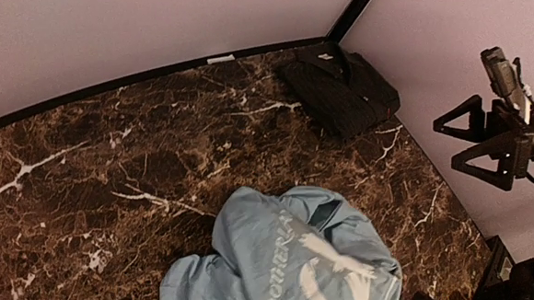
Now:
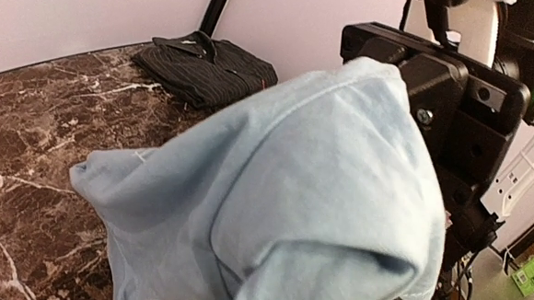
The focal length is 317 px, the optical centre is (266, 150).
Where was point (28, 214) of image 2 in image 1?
[194, 240]
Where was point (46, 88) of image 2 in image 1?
[197, 102]
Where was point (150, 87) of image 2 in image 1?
[292, 108]
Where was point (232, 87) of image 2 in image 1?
[364, 119]
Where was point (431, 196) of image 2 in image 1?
moved
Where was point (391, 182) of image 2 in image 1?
moved
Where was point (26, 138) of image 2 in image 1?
[185, 161]
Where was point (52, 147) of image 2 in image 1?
[211, 173]
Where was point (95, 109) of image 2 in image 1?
[245, 131]
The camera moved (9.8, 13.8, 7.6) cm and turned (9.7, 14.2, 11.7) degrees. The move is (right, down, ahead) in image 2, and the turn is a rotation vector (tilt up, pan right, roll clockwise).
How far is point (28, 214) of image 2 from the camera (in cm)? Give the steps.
In image 1: (194, 240)
Lens distortion: too large to triangulate
Estimated depth ≈ 26.2 cm
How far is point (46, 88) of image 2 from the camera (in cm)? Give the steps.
In image 1: (197, 102)
Lens distortion: too large to triangulate
Estimated depth ≈ 40.3 cm
